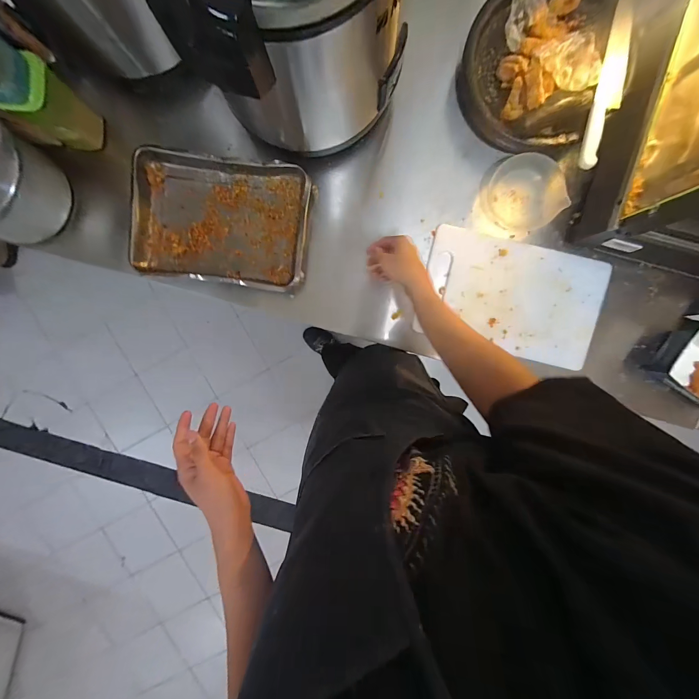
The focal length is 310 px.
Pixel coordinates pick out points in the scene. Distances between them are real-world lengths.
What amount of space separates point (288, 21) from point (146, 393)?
5.630 feet

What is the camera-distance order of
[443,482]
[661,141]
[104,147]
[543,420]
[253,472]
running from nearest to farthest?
[443,482], [543,420], [661,141], [104,147], [253,472]

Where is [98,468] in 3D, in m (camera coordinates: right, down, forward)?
(-1.380, 0.655, 1.685)

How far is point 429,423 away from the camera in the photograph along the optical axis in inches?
18.15

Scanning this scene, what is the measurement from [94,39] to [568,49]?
95.4 cm

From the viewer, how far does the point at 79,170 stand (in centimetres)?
70.4

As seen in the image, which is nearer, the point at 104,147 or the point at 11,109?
the point at 11,109

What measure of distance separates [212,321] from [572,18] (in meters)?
1.55

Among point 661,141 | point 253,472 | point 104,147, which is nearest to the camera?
point 661,141

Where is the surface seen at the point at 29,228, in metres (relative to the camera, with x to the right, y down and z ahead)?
(-0.682, -0.259, 0.654)

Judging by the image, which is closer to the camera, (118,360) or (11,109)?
(11,109)

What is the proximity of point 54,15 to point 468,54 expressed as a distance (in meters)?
0.80

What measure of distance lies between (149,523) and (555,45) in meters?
2.43

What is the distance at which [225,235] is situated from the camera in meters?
0.71

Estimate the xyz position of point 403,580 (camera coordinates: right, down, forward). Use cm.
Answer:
(3.4, 14.6, 19.4)

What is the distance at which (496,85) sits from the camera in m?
0.64

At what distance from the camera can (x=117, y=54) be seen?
654mm

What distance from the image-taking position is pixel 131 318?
5.214ft

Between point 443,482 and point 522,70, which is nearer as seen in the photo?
point 443,482

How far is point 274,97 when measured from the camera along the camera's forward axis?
57.1cm

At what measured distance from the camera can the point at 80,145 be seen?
677 millimetres

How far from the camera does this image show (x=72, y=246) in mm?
756

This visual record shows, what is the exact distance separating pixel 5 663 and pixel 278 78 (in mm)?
2965
